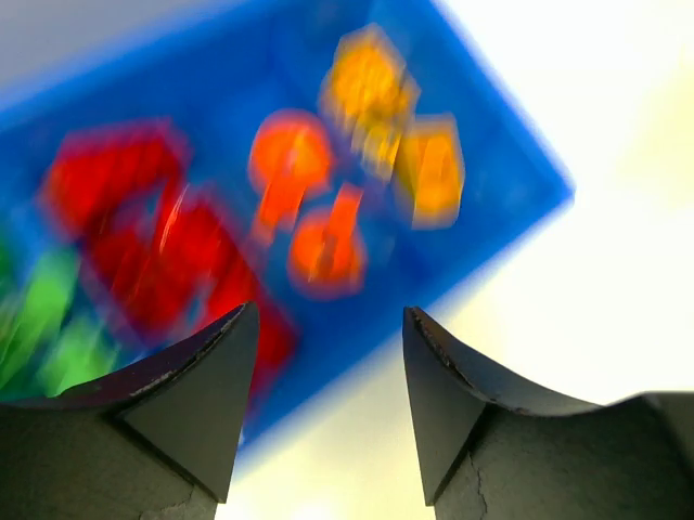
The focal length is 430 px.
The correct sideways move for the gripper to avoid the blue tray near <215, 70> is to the right.
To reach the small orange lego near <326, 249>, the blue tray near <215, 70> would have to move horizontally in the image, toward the right.
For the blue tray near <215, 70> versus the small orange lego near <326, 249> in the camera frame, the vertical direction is up.
